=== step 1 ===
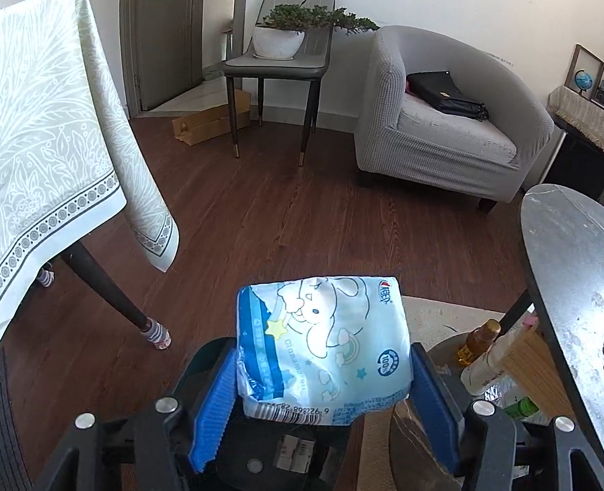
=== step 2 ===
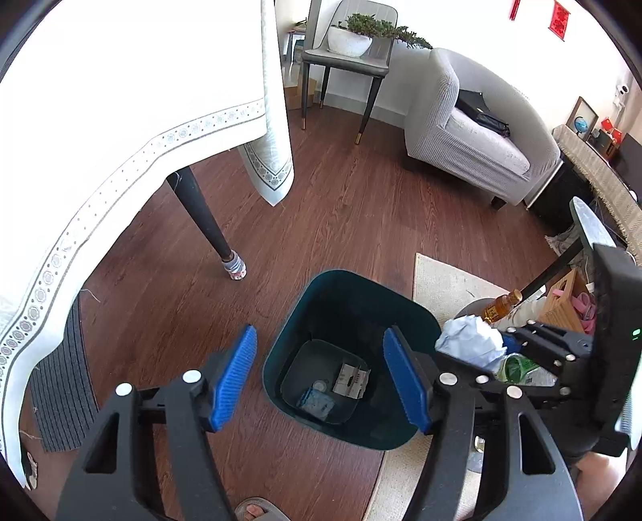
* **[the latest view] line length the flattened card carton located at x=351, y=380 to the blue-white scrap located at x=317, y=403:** 9.8 centimeters
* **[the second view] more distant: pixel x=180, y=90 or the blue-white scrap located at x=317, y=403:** The blue-white scrap located at x=317, y=403
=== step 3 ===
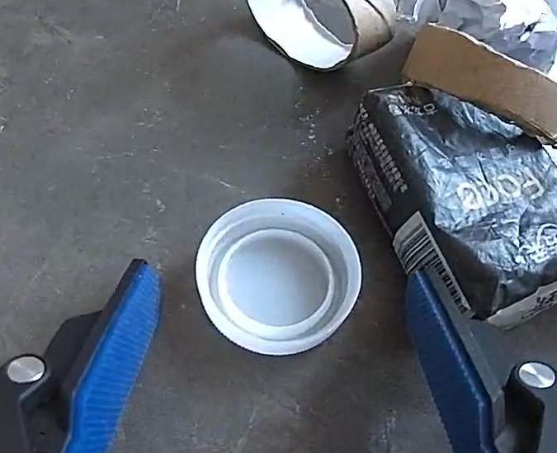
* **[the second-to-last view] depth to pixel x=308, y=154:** 102.1 centimeters
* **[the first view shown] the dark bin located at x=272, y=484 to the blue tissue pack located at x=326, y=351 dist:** 53.0 centimeters
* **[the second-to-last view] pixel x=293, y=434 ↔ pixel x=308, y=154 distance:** 104.1 centimeters
